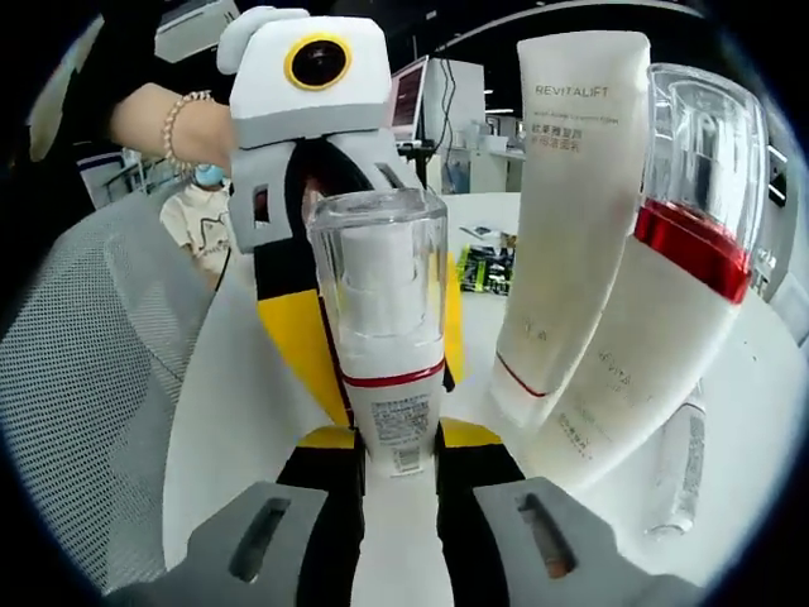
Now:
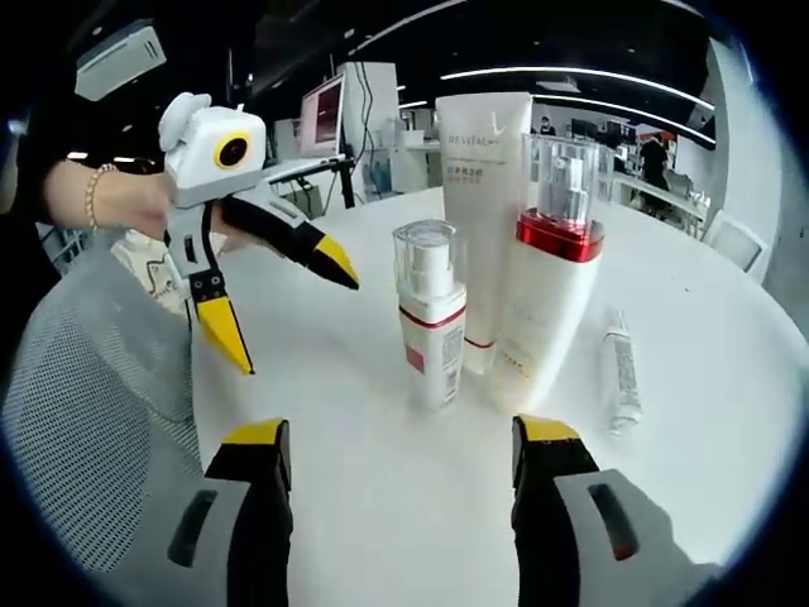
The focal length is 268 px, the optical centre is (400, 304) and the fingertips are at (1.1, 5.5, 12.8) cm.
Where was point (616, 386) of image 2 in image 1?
[678, 482]
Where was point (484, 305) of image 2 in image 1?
[550, 336]
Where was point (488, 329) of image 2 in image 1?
[548, 372]
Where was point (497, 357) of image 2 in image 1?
[552, 413]
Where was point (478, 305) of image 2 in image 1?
[540, 335]
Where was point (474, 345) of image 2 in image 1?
[525, 389]
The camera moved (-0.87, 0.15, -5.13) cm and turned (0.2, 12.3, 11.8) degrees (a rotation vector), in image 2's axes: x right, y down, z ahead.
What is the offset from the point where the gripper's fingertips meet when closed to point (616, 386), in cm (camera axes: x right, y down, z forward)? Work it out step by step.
In image 1: (678, 482)
Lens distortion: too large to triangulate
Estimated depth ≈ 13.5 cm
Right of the camera ≈ 15.1 cm
Down from the camera ≈ 5.7 cm
Offset = (right, down, depth) - fingertips = (15.1, 5.7, 13.5) - (1.1, 5.5, 12.8) = (14.0, 0.2, 0.7) cm
Is that point where the fingertips would close? no
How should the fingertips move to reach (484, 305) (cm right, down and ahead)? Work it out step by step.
In image 1: (550, 336)
Lens distortion: too large to triangulate
Estimated depth ≈ 15.8 cm
Right of the camera ≈ 5.1 cm
Down from the camera ≈ 0.1 cm
Offset = (right, down, depth) - fingertips = (5.1, 0.1, 15.8) - (1.1, 5.5, 12.8) = (4.0, -5.4, 3.0) cm
Is that point where the fingertips would close? no
